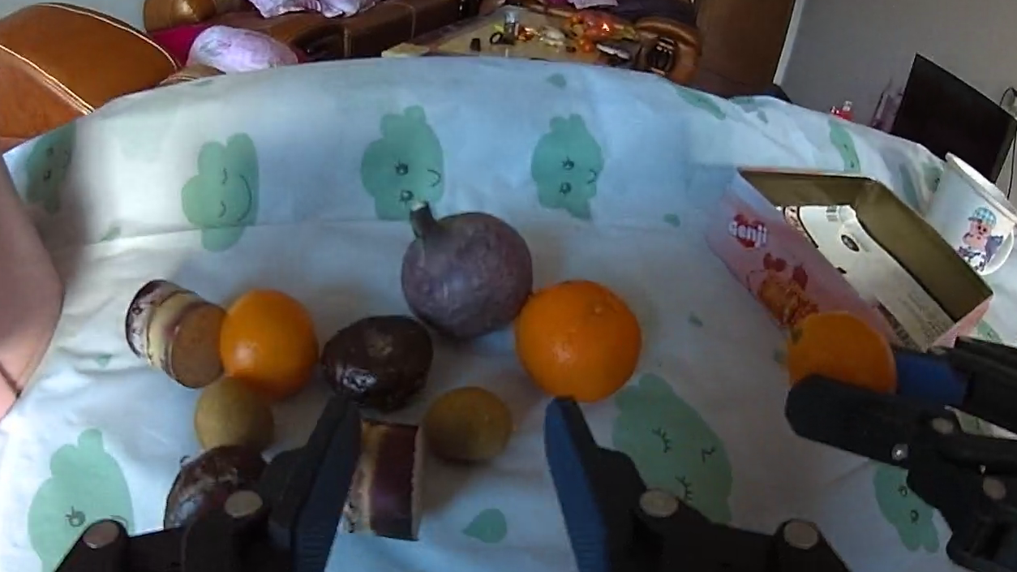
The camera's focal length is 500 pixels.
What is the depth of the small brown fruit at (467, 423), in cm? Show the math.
Actual span: about 2.5 cm
Edges: (456, 387), (480, 463)
Apparent span = sqrt((480 - 456)^2 + (463 - 387)^2) = 80 px
Distance from the camera = focal length * actual span / apparent span = 500 * 2.5 / 80 = 15.6 cm
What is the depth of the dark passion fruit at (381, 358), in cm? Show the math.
Actual span: about 3.5 cm
Edges: (336, 332), (425, 384)
Apparent span = sqrt((425 - 336)^2 + (384 - 332)^2) = 103 px
Distance from the camera = focal length * actual span / apparent span = 500 * 3.5 / 103 = 17.0 cm
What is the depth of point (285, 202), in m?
0.24
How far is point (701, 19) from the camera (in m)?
3.39
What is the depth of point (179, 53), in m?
1.01
